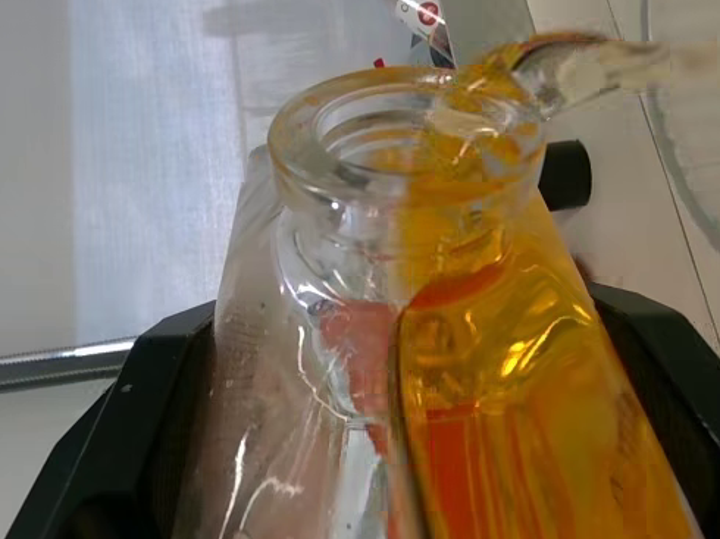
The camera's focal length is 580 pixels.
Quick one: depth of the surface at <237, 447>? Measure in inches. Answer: 2.8
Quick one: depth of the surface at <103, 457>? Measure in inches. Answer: 2.4
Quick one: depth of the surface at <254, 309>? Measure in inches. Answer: 3.2
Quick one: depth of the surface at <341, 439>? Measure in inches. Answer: 2.7
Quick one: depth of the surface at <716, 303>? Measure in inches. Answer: 8.8
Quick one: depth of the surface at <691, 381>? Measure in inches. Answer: 2.7
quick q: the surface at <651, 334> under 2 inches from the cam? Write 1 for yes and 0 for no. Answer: 0
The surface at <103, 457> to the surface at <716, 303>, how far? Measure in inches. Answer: 9.0
